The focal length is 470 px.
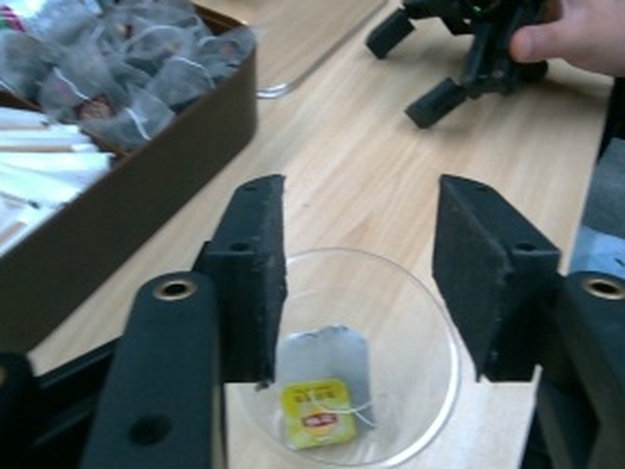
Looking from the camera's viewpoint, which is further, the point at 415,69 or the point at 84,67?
the point at 415,69

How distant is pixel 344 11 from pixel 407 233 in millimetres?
272

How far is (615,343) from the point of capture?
0.062m

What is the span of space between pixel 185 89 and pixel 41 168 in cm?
8.4

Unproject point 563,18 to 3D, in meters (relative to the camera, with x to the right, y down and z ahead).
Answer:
(0.171, -0.147, 0.307)

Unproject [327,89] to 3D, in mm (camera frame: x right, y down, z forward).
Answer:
(12, -117, 372)

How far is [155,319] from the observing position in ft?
0.229

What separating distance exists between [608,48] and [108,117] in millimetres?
327

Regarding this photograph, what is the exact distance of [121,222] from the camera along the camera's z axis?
0.241 meters

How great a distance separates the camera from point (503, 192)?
0.315m

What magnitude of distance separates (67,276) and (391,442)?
170mm

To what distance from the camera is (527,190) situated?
317 mm

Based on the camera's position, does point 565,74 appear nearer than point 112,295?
No

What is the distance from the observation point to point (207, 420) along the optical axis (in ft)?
0.173

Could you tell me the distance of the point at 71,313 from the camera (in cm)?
24.1

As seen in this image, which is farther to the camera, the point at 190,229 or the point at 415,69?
the point at 415,69

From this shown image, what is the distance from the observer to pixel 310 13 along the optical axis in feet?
1.452

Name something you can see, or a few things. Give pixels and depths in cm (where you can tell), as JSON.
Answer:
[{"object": "clear cup", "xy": [346, 362]}, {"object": "tea bag", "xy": [323, 392], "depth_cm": 19.3}]
